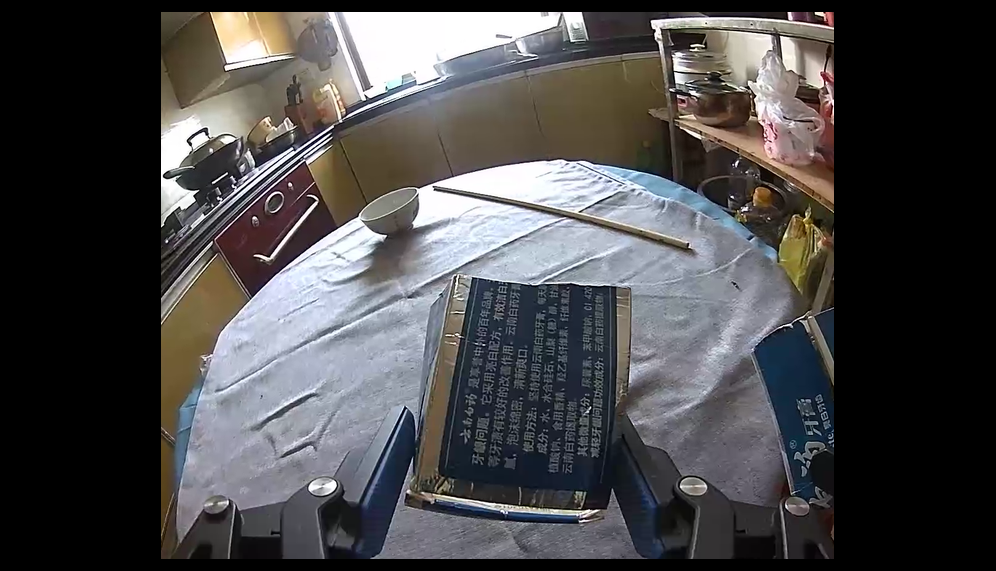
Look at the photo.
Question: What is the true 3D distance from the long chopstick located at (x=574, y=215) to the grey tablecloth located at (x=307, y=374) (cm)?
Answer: 42.7

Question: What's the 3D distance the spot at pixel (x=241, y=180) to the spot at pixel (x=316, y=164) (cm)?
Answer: 31.4

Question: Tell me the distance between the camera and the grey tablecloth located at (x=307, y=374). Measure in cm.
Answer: 42.3

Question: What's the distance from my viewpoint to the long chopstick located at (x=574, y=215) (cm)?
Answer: 54.3

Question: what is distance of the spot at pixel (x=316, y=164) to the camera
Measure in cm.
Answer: 127.2

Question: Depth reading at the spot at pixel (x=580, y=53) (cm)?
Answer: 136.9

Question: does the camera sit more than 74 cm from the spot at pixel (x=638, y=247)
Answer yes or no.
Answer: No.

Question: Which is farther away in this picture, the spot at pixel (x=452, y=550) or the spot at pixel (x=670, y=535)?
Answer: spot at pixel (x=452, y=550)

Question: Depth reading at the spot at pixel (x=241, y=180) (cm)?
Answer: 103.5

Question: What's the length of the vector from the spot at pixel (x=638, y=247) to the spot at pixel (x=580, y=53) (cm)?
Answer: 133.6

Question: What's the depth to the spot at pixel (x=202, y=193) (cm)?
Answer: 98.3

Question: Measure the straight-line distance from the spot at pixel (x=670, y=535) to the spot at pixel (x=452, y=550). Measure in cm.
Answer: 22.3

